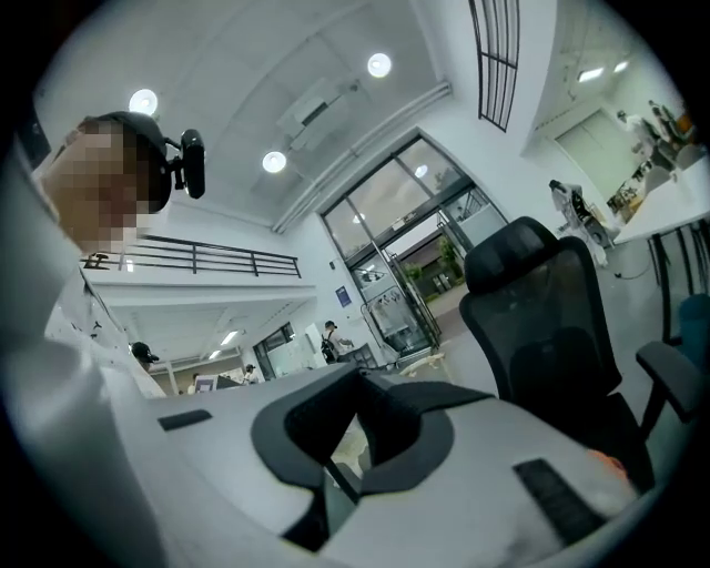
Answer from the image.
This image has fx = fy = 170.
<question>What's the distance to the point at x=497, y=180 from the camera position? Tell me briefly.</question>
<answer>Maybe 2.29 m.</answer>
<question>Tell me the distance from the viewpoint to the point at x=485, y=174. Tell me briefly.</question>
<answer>The depth is 2.41 m.</answer>
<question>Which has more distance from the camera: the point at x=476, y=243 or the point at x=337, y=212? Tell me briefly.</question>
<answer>The point at x=337, y=212 is further.</answer>
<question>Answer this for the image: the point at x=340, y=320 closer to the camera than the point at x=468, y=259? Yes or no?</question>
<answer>no</answer>
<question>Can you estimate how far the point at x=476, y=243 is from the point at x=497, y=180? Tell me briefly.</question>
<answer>1.30 m</answer>
